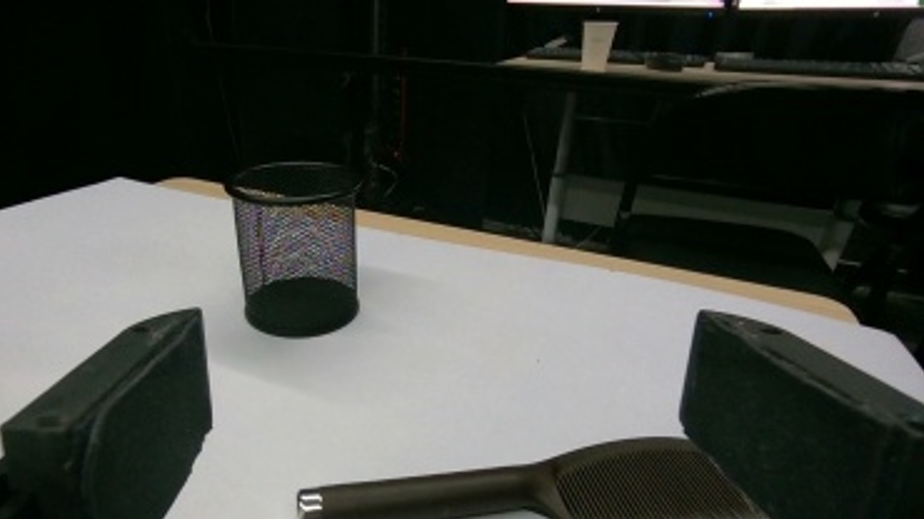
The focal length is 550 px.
A grasp on the cup at (288, 290) requires a jaw opening of about 2.9 inches.
The true length of the cup at (288, 290), not its pixel size, is 4.9 inches.
Seen from the camera, of the cup at (288, 290) and the comb at (628, 490) the further one is the cup.
